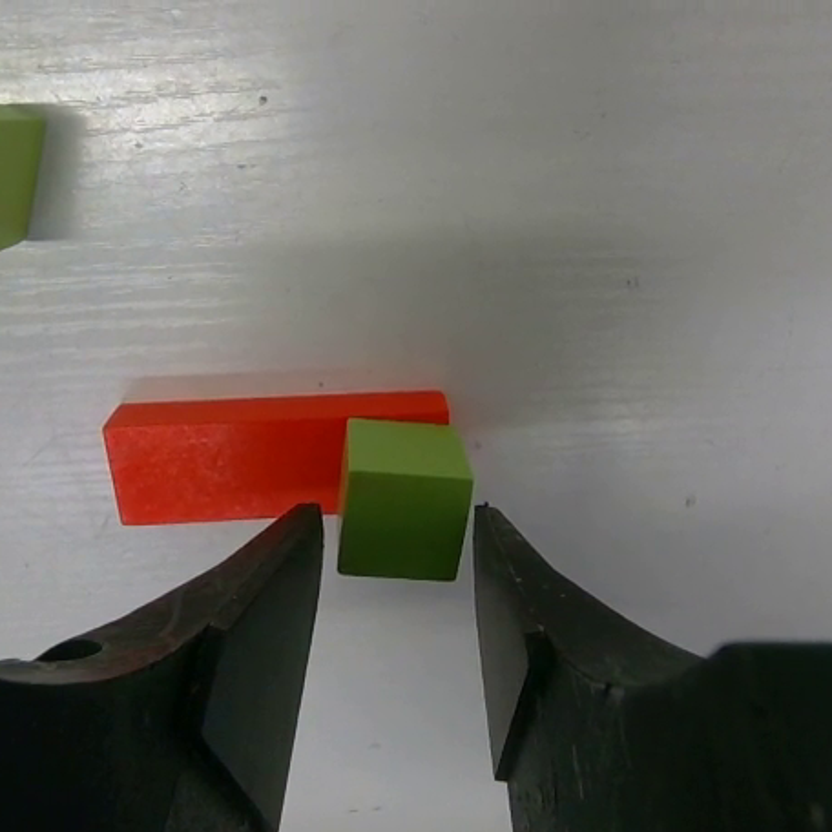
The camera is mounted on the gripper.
Does a push to the left in the image carry the small green cube at pixel x=404, y=500 away from or toward the red-orange bar? Answer: toward
If you faced the camera, which of your ears, right or left, would be nearer to the red-orange bar? Answer: right
